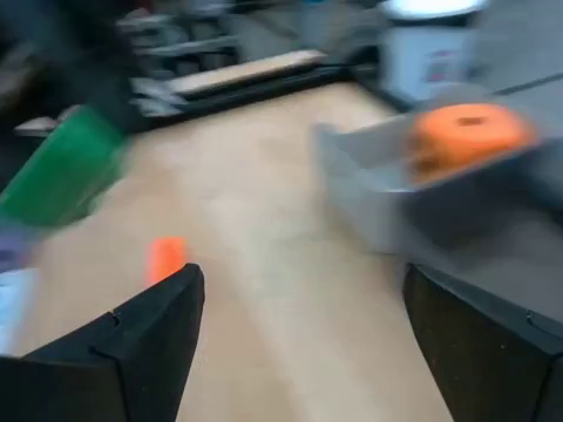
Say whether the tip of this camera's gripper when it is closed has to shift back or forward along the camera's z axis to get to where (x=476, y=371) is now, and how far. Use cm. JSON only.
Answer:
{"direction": "back", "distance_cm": 3.4}

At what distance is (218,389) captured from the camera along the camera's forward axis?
27.3 cm

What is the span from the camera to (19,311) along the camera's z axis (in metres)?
0.33

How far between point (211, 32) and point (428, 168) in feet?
6.40

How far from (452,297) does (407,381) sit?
8.60 inches

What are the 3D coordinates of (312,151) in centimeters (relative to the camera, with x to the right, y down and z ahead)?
(4.0, -7.7, 50.0)

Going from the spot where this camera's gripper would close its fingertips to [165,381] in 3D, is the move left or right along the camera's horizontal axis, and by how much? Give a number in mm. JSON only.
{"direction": "left", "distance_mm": 30}

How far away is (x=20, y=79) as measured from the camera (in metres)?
0.16

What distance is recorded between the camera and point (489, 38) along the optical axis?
307.0 cm

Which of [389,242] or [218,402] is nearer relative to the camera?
[218,402]

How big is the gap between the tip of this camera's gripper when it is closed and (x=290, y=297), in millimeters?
228

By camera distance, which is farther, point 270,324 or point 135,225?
point 135,225

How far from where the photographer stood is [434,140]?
36.2cm

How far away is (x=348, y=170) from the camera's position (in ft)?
1.09

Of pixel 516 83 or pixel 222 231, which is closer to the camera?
pixel 222 231

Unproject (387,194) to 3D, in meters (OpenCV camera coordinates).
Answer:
(0.081, -0.013, 0.297)

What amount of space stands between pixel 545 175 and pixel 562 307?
0.12 metres

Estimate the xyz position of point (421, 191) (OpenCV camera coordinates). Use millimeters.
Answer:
(109, -15, 301)

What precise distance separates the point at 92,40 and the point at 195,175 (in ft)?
1.05

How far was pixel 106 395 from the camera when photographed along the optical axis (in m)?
0.05

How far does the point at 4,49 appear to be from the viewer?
15.7 cm

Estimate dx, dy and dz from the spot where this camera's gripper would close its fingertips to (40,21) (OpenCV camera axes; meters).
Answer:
(-0.098, -0.091, 0.030)

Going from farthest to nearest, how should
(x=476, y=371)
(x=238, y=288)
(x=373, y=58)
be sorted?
(x=373, y=58) → (x=238, y=288) → (x=476, y=371)

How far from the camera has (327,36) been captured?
310.0cm

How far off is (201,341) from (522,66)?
3074mm

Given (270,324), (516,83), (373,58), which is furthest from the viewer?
(516,83)

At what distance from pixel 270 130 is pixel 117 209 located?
0.24 metres
